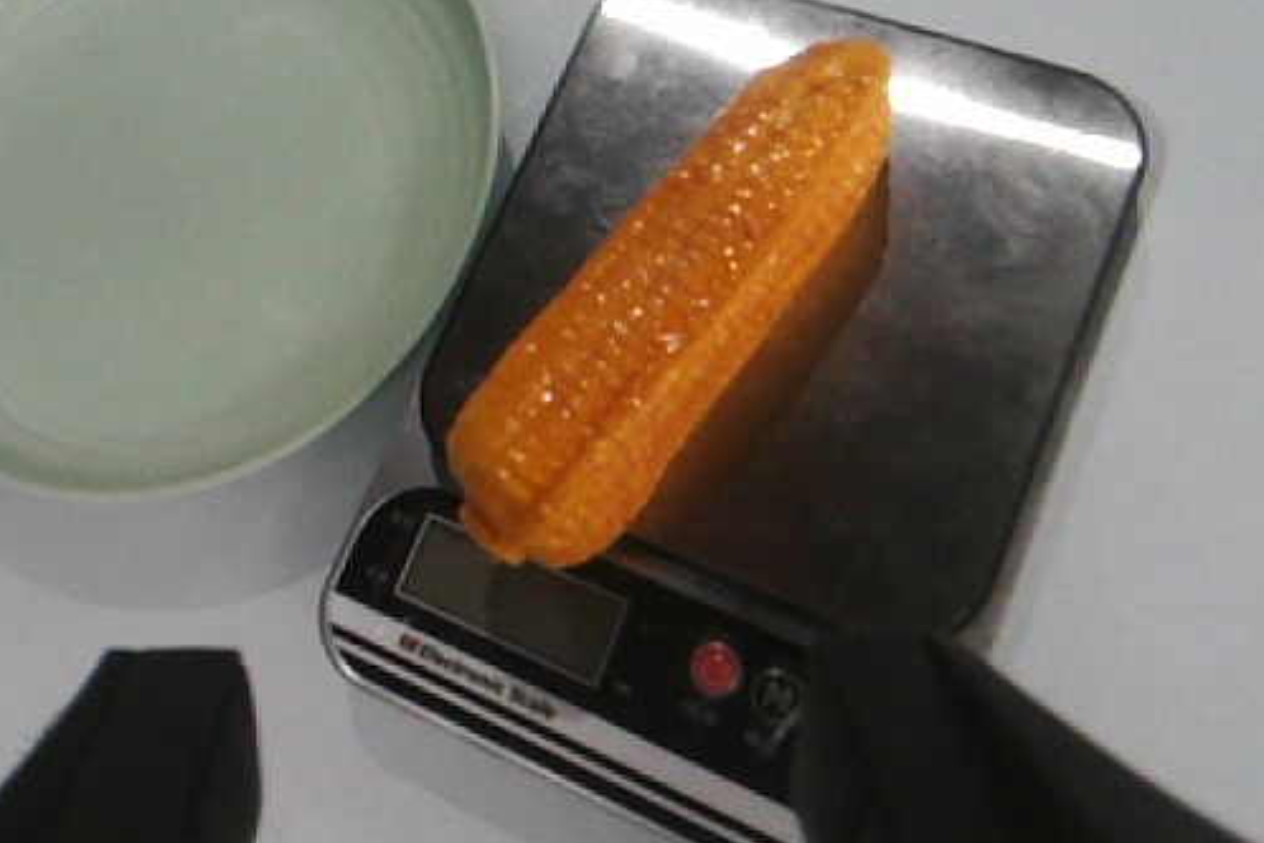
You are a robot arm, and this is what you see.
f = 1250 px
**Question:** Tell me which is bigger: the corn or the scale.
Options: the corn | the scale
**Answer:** the scale

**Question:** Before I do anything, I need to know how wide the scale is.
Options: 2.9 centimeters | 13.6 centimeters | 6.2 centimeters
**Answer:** 13.6 centimeters

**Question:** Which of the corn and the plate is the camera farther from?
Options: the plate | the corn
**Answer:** the plate

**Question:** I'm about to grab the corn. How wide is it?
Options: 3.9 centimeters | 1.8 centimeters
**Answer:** 3.9 centimeters

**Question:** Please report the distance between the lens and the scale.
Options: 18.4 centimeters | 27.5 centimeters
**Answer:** 27.5 centimeters

